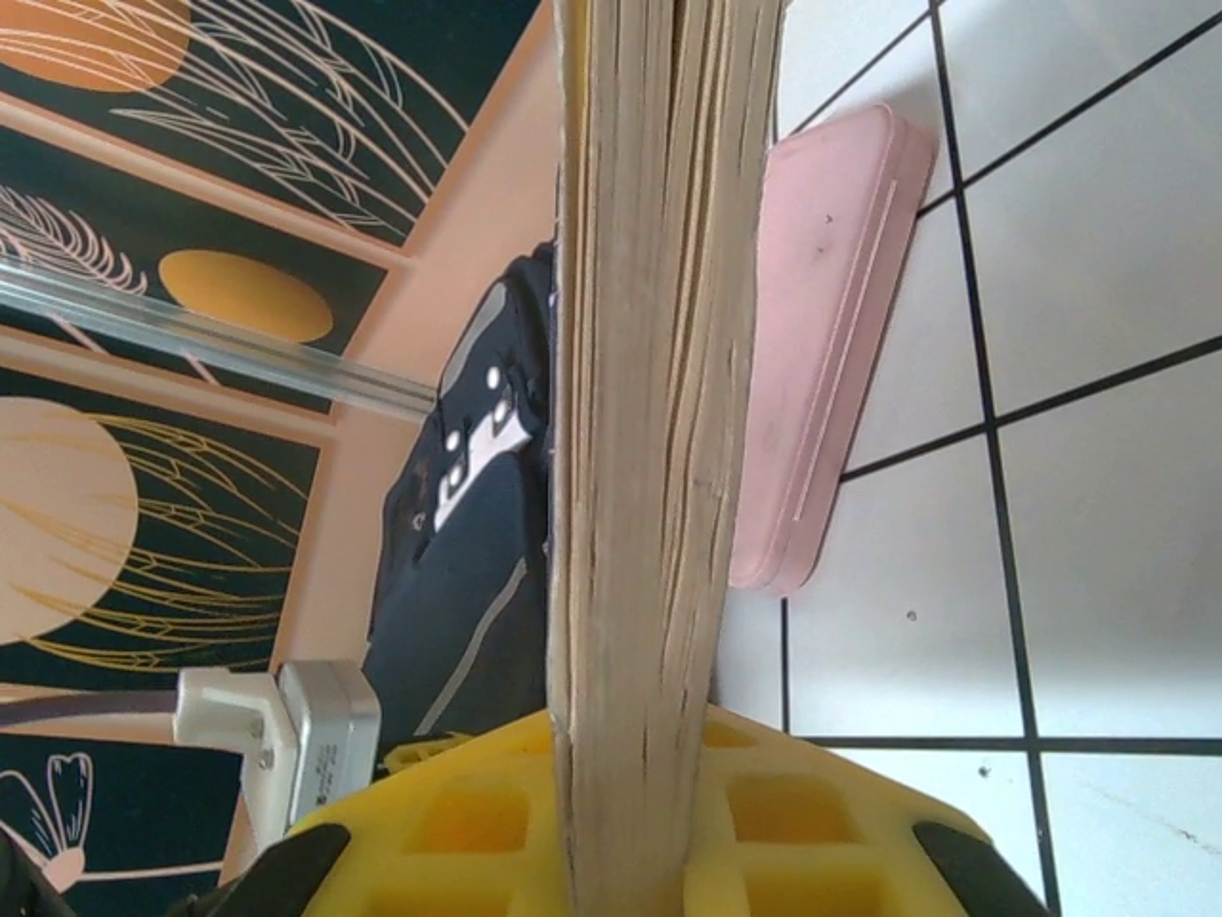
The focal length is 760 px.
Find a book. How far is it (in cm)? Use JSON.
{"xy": [669, 81], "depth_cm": 5.3}
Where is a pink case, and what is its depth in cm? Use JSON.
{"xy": [846, 180], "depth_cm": 30.3}
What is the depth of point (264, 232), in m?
0.713
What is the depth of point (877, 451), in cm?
29.0
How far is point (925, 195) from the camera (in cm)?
30.0
